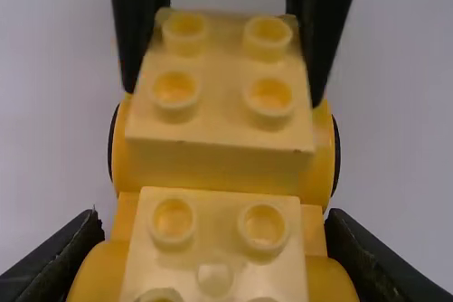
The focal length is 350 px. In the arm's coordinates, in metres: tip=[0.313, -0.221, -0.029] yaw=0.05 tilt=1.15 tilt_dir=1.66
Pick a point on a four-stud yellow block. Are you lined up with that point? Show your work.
Four-stud yellow block: at (217, 253)
Spot straight below the gripper: (206, 230)
Error right in the image: about 0.004 m
Error up in the image: about -0.014 m
Image right, in the arm's axes = (cos(yaw), sin(yaw)) = (cos(0.05), sin(0.05)) = (0.999, 0.050)
Image up, in the arm's axes = (-sin(yaw), cos(yaw)) = (-0.050, 0.999)
Move = error right * image right + error up * image up = 0.004 * (0.999, 0.050) + (-0.014) * (-0.050, 0.999) = (0.005, -0.014) m
Goal = tip + move = (0.313, -0.221) + (0.005, -0.014) = (0.318, -0.235) m
Distance to move = sqrt(0.005^2 + (-0.014)^2) = 0.015 m
Lined up (within 0.02 m)? 0.015 < 0.02, so yes
